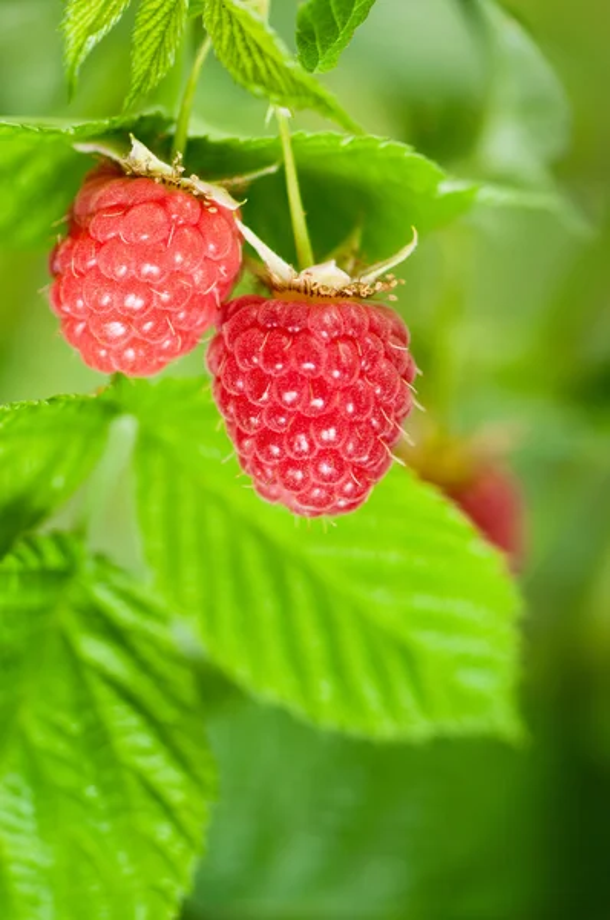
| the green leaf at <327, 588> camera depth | 17.1 cm. |
